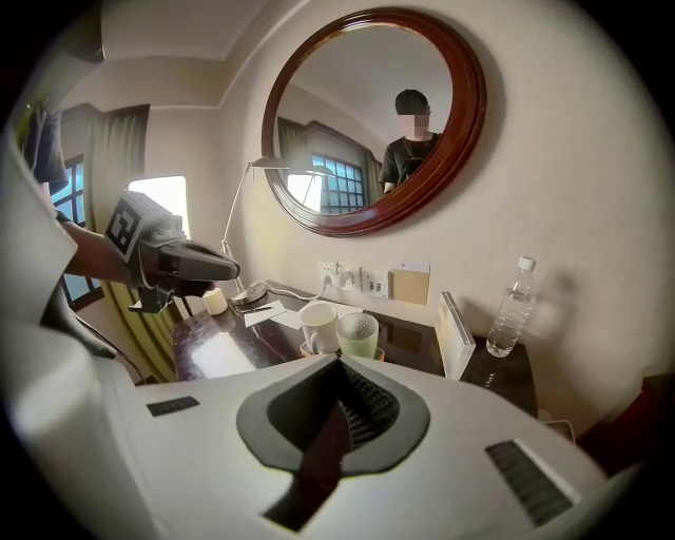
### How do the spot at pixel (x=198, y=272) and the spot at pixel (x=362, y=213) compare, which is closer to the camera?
It looks like the spot at pixel (x=198, y=272) is nearer.

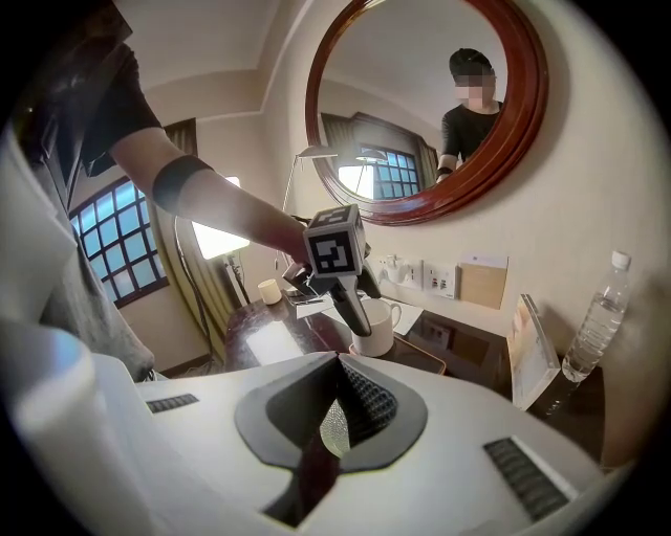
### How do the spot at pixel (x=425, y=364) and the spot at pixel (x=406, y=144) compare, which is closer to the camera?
It looks like the spot at pixel (x=425, y=364) is nearer.

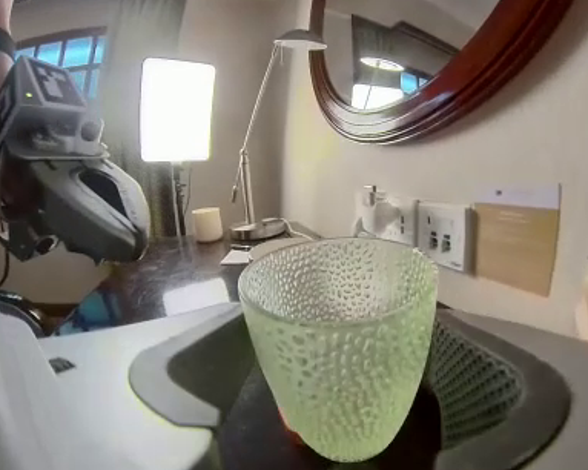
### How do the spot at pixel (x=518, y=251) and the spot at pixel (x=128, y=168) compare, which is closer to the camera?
It looks like the spot at pixel (x=518, y=251) is nearer.

